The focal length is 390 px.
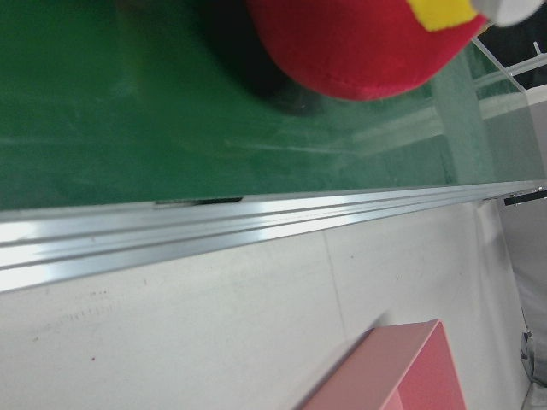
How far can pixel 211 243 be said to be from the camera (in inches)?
6.15

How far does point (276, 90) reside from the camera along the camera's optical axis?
0.679 ft

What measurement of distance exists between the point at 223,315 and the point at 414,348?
26.7 centimetres

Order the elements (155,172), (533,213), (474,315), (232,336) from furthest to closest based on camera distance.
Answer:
(533,213) → (474,315) → (232,336) → (155,172)

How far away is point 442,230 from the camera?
96.2 centimetres

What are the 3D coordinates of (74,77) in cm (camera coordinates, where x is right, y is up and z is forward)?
(-6.3, 4.0, 12.4)

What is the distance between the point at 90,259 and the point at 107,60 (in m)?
0.068

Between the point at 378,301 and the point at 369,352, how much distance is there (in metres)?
0.124

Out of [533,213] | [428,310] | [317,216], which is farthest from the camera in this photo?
[533,213]

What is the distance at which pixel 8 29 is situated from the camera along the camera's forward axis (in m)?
0.112

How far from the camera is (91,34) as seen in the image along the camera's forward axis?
0.132m

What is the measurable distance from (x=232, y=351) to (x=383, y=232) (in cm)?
41.1

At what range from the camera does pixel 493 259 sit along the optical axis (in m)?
1.284

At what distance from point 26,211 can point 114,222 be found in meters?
0.025

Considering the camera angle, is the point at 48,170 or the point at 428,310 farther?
the point at 428,310

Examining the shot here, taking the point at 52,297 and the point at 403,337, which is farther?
the point at 403,337

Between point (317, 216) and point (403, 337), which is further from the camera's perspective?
point (403, 337)

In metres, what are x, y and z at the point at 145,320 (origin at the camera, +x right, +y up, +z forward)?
(-0.111, -0.100, 0.340)

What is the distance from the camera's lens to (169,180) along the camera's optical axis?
144mm

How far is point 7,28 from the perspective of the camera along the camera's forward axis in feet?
0.367

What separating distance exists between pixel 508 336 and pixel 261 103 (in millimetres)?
1375

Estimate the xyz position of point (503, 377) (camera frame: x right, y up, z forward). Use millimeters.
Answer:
(654, -493, 1119)

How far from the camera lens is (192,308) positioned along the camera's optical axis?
37.9 cm
